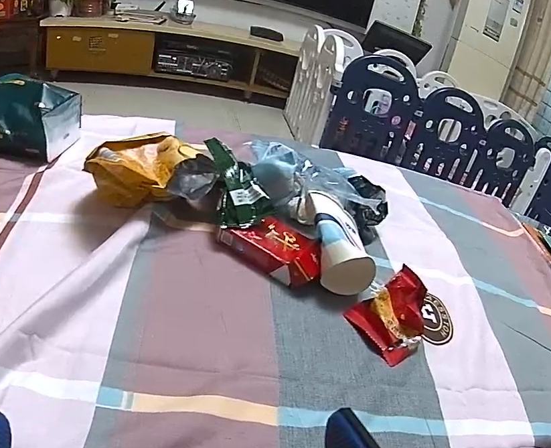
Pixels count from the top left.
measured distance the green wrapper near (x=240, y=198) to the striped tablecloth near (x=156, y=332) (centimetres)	16
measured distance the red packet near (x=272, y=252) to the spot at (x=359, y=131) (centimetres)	143
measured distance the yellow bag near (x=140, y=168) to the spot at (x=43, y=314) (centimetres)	17
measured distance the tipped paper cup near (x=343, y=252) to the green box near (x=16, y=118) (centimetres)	40
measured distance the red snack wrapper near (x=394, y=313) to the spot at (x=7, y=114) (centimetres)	48
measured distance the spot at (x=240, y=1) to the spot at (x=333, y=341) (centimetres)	260
